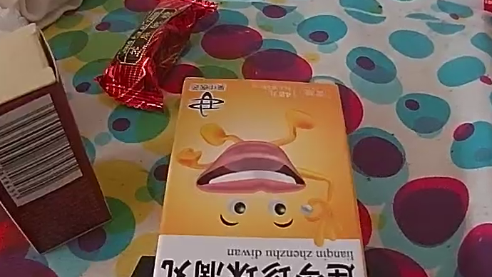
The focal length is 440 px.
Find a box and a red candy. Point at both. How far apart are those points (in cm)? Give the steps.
Box: at (259, 265), depth ≈ 10.0 cm
Red candy: at (132, 78), depth ≈ 16.5 cm
Gap in the image plane ≈ 7.4 cm
Depth gap = 16.5 - 10.0 = 6.5 cm
Distance = sqrt(gap in the image plane^2 + depth gap^2) = sqrt(7.4^2 + 6.5^2) = 9.8 cm
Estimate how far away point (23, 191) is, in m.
0.11
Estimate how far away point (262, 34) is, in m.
0.20
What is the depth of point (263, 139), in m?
0.12
